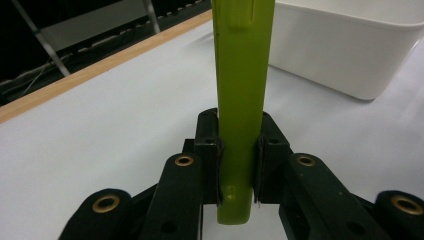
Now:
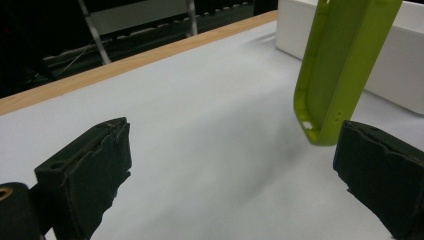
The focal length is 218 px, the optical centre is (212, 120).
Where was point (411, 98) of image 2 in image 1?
[352, 84]
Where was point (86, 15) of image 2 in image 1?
[36, 32]
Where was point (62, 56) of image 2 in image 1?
[20, 78]
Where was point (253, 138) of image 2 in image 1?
hidden
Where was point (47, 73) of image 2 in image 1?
[2, 100]
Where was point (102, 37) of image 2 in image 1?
[59, 53]
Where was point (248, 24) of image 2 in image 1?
[194, 22]
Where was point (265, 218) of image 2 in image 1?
out of view
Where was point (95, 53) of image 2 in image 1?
[55, 71]
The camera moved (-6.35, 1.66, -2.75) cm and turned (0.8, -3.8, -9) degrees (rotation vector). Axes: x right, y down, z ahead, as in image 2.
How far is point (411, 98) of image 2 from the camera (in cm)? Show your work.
In image 1: (352, 84)
Lens distortion: small
Without the rotation = (352, 84) rotated by (-0.8, 3.8, 9) degrees = (377, 110)
Disparity in x = 377 − 411 = -34 px
Pixels from centre = 377 − 212 = 165 px
Depth = (focal length × move right − pixels from centre × move ahead) ÷ disparity = (218 × (-6.35) − 165 × (-2.75)) ÷ (-34) = (-1384.3 − (-453.75)) ÷ (-34) = -930.55 ÷ (-34) = 27.4 cm
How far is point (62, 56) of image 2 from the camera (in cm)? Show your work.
In image 1: (20, 78)
Lens distortion: small
Without the rotation = (20, 78) rotated by (-0.8, 3.8, 9) degrees = (53, 56)
Disparity in x = 53 − 62 = -9 px, too small to triangulate
Depth by eye ≈ 182.8 cm
